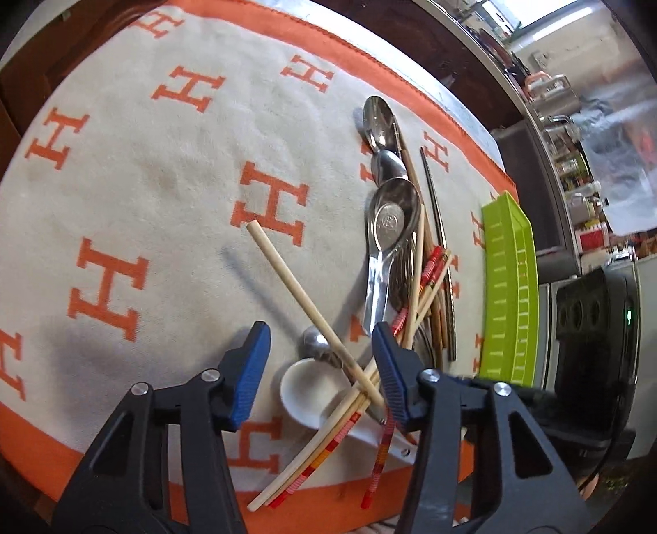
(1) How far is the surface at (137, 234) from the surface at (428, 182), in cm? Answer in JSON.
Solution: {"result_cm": 25.2}
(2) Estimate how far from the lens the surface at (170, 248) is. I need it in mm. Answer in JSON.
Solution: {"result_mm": 116}
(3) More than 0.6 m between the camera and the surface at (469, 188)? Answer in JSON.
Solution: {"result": false}
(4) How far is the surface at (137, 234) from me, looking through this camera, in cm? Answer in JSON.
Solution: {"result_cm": 10.8}
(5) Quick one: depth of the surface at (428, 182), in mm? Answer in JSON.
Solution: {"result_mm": 236}
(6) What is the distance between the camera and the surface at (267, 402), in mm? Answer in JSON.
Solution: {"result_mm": 124}
